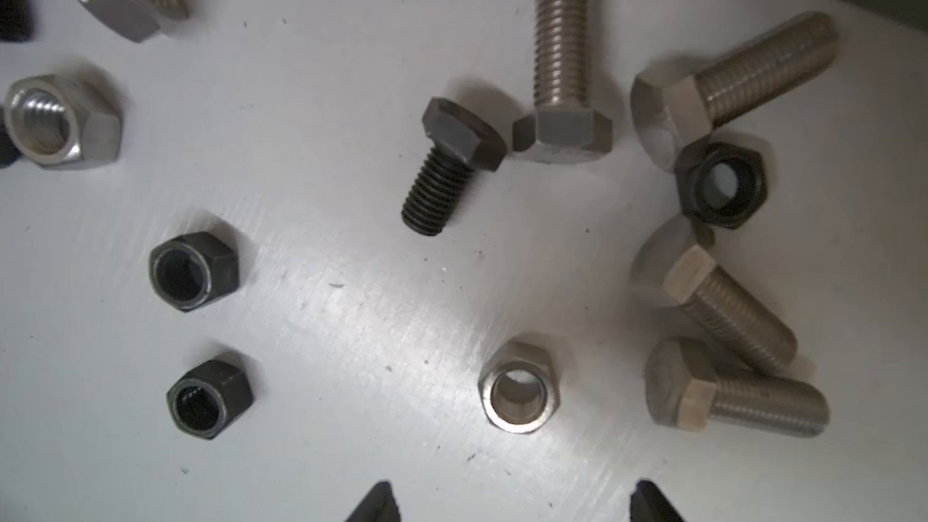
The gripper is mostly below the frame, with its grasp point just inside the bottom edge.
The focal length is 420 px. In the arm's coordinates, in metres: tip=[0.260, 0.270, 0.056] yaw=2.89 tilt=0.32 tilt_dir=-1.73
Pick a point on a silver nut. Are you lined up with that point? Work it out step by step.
Silver nut: pixel (519, 384)
Where the gripper would land: (511, 429)
Gap right in the image ≈ 0.002 m
Gap up in the image ≈ 0.011 m
Image right, in the arm's axes = (cos(yaw), sin(yaw)) = (cos(2.89), sin(2.89)) = (-0.969, 0.249)
Image up, in the arm's axes = (-sin(yaw), cos(yaw)) = (-0.249, -0.969)
Move = gap right · image right + gap up · image up = 0.002 · (-0.969, 0.249) + 0.011 · (-0.249, -0.969) = (-0.005, -0.010) m
New position = tip + move = (0.260, 0.270) + (-0.005, -0.010) = (0.255, 0.260) m
Distance to move = √((-0.005)² + (-0.010)²) = 0.011 m
Lined up (within 0.02 m)? 0.011 < 0.02, so yes
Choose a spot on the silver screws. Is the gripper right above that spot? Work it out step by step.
Silver screws: pixel (743, 398)
Where the gripper would land: (511, 429)
Gap right in the image ≈ 0.067 m
Gap up in the image ≈ 0.014 m
Image right, in the arm's axes = (cos(yaw), sin(yaw)) = (cos(2.89), sin(2.89)) = (-0.969, 0.249)
Image up, in the arm's axes = (-sin(yaw), cos(yaw)) = (-0.249, -0.969)
Move = gap right · image right + gap up · image up = 0.067 · (-0.969, 0.249) + 0.014 · (-0.249, -0.969) = (-0.068, 0.003) m
New position = tip + move = (0.260, 0.270) + (-0.068, 0.003) = (0.192, 0.273) m
Distance to move = √((-0.068)² + 0.003²) = 0.068 m
Lined up (within 0.02 m)? 0.068 ≥ 0.02, so no
